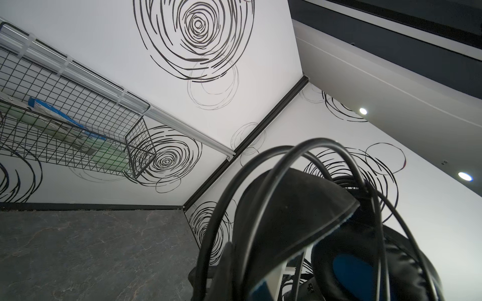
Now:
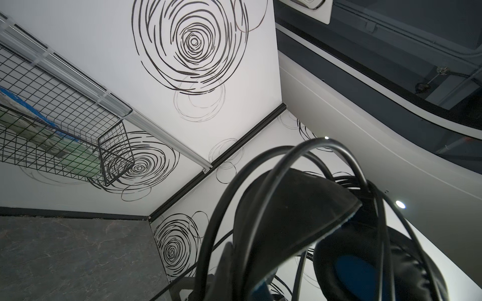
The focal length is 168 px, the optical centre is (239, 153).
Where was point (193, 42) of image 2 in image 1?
[197, 25]
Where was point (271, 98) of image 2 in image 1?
[290, 73]
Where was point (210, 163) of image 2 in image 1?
[233, 150]
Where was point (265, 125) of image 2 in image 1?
[286, 104]
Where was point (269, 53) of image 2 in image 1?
[281, 23]
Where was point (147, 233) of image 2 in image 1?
[183, 221]
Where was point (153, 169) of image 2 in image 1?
[180, 161]
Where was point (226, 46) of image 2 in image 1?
[232, 23]
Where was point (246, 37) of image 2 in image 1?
[253, 7]
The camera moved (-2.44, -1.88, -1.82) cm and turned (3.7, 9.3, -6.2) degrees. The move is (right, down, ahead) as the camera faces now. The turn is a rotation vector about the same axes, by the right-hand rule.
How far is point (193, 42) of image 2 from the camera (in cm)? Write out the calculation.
Same point in image 1: (197, 25)
Lens distortion: small, but non-square pixels can throw off triangulation
Estimated depth ≈ 46.5 cm
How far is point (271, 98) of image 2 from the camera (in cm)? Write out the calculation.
Same point in image 1: (290, 73)
Lens distortion: small, but non-square pixels can throw off triangulation
Estimated depth ≈ 82.9 cm
